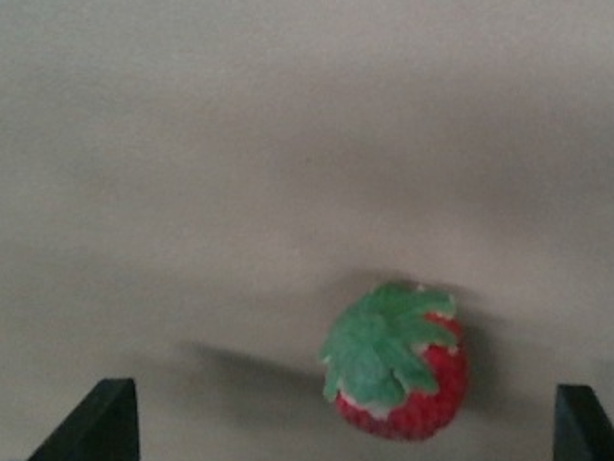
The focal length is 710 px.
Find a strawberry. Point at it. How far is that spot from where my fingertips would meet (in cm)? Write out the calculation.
Where the fingertips would meet: pixel (352, 397), depth ≈ 16.4 cm
Strawberry: pixel (391, 355), depth ≈ 14.1 cm
Forward = object depth - fingertip depth = 14.1 - 16.4 = -2.3 cm
Right of the fingertips ≈ 0.9 cm
Down from the fingertips ≈ -1.7 cm
Straight-line distance = √(forward² + right² + down²) = √((-2.3)² + 0.9² + (-1.7)²) = 3.0 cm
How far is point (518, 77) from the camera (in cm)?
14.8
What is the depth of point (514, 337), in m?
0.163
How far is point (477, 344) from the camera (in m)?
0.164
